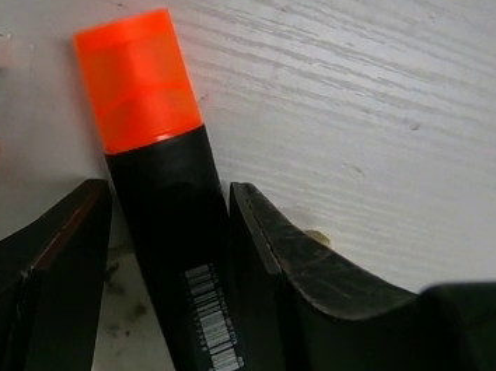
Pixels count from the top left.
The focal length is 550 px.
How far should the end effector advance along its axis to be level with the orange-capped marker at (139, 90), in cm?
1.2
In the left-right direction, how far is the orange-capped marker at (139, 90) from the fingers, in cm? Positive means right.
-0.6
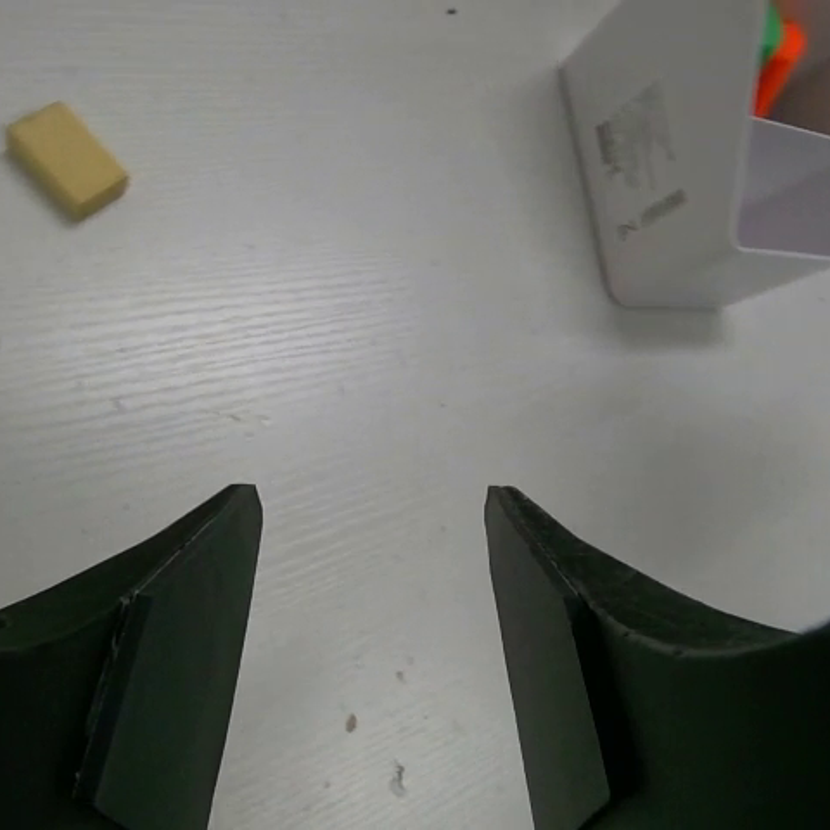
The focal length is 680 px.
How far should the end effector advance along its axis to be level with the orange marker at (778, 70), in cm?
21.5
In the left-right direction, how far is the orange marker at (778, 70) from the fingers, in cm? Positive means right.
16.9
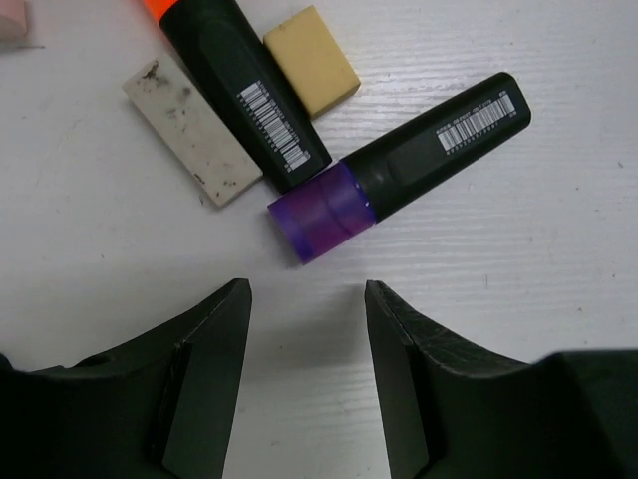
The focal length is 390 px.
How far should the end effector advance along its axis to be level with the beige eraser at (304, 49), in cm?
5.8
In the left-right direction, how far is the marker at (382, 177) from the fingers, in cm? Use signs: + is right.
2.8
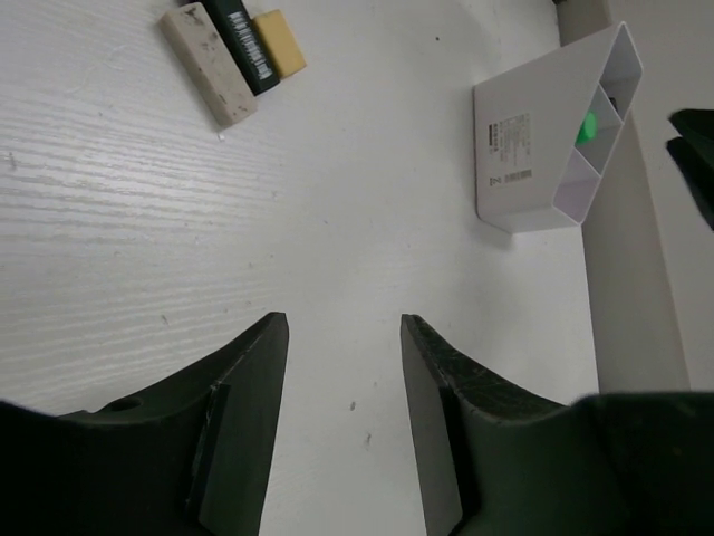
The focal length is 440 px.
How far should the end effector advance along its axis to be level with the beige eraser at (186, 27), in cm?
13.0
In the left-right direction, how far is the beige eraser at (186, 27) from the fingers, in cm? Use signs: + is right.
-7.3
